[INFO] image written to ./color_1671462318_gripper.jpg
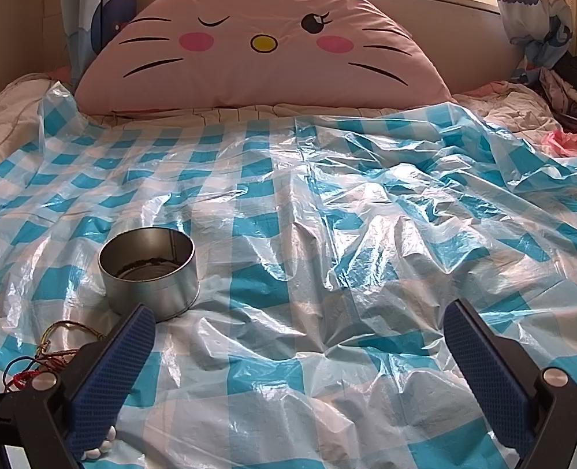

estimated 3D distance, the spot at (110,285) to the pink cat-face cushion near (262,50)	81.5 centimetres
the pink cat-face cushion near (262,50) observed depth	87.5 centimetres
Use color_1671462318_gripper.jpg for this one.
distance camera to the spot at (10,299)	27.3 centimetres
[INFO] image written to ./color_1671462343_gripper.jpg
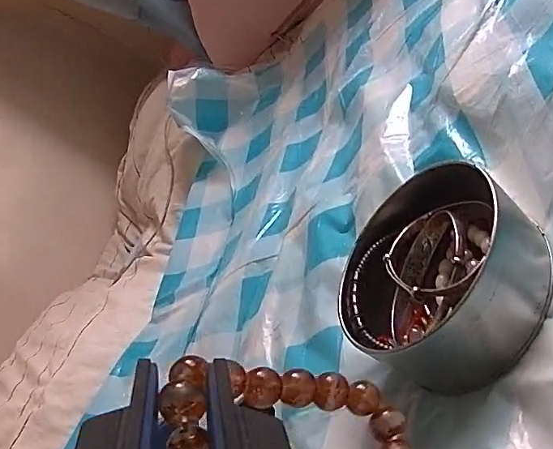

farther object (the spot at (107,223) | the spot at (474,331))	The spot at (107,223)
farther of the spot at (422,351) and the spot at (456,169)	The spot at (456,169)
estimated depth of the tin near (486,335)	18.5 centimetres
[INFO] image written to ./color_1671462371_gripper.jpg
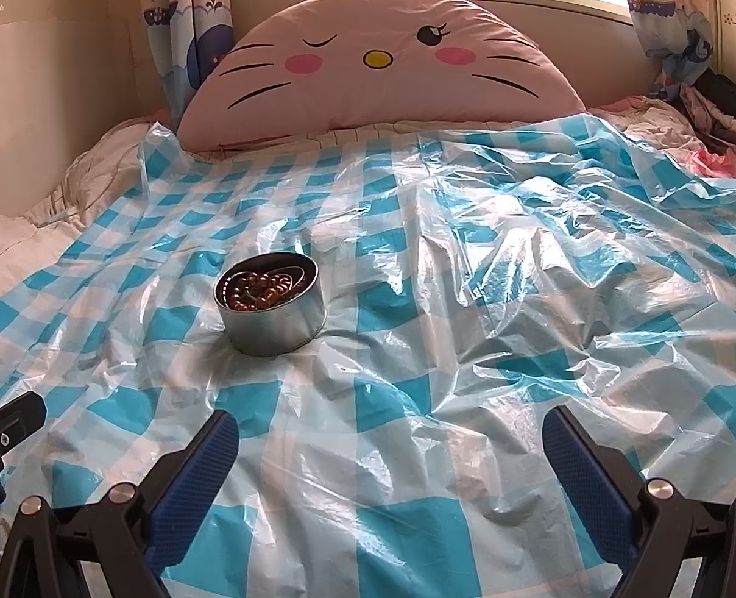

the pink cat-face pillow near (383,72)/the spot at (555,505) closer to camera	The spot at (555,505)
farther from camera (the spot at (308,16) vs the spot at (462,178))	The spot at (308,16)
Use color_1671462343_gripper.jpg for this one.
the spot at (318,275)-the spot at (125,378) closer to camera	The spot at (318,275)
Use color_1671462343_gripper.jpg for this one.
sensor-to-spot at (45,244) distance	94.6 centimetres
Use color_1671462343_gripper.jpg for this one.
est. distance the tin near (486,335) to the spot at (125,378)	42.9 centimetres
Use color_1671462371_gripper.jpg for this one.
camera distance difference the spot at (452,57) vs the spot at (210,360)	48.9 centimetres
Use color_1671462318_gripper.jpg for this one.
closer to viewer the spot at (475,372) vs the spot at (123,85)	The spot at (475,372)
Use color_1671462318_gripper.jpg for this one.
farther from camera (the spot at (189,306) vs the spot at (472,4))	The spot at (472,4)
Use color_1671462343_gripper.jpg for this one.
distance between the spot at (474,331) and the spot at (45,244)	94.1 centimetres
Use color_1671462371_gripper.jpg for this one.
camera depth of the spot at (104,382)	27.8 centimetres
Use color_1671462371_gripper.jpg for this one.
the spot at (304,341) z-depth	32.5 centimetres
